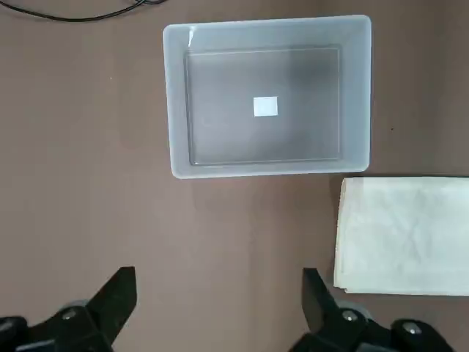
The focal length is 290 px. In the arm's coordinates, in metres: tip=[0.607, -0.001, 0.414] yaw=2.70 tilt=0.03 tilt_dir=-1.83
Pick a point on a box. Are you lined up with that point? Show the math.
Box: at (176, 103)
Where the gripper would land: (236, 184)
Offset right in the image ≈ -0.100 m
Offset up in the image ≈ 0.150 m
Image right, in the arm's axes = (cos(yaw), sin(yaw)) = (cos(2.70), sin(2.70)) = (-0.904, 0.427)
Image up, in the arm's axes = (-sin(yaw), cos(yaw)) = (-0.427, -0.904)
Move = offset right × image right + offset up × image up = -0.100 × (-0.904, 0.427) + 0.150 × (-0.427, -0.904) = (0.026, -0.178) m
Goal = tip + move = (0.607, -0.001) + (0.026, -0.178) = (0.633, -0.179) m
Length of the move = √(0.026² + (-0.178)²) = 0.180 m
Lined up (within 0.02 m)? 0.180 ≥ 0.02, so no
